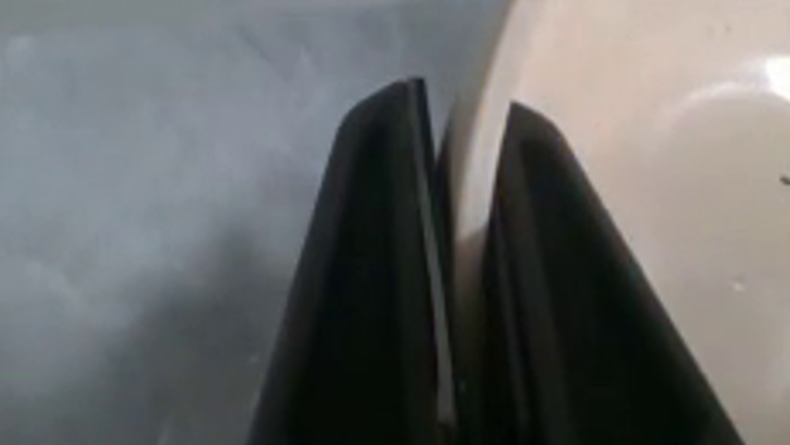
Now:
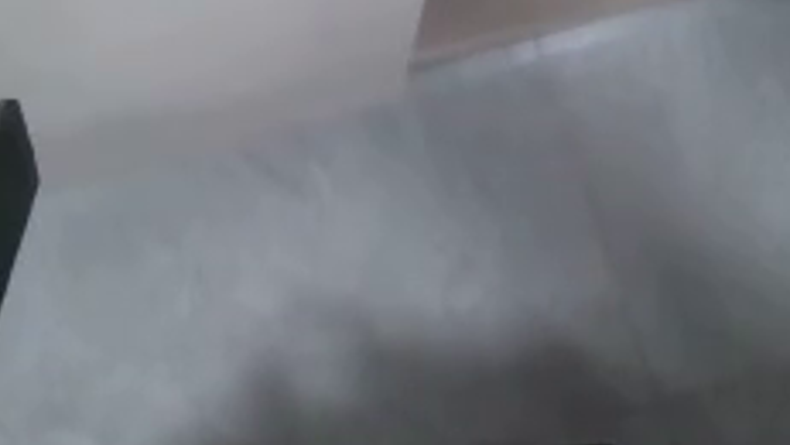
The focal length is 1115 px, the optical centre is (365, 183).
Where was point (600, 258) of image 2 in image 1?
hidden
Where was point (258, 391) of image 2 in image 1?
[225, 250]
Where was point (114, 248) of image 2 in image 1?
[105, 97]
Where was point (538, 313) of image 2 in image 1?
hidden
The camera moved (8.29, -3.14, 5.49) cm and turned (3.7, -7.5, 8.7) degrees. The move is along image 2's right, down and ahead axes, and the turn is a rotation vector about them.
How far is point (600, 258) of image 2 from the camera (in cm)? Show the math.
In image 1: hidden, so can't triangulate
Depth ≈ 74.2 cm
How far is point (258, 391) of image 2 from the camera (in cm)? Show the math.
In image 1: (225, 250)
Lens distortion: small
Corrected for the turn = (225, 250) rotated by (-3.7, 7.5, -8.7) degrees = (388, 331)
Parallax in x = 388 - 258 = 130 px
Pixels from centre = 388 - 365 = 23 px
Depth = (focal length * move right - pixels from centre * move ahead) / parallax = (1115 * 8.29 - 23 * 5.49) / 130 = (9243.35 - 126.27) / 130 = 9117.08 / 130 = 70.1 cm
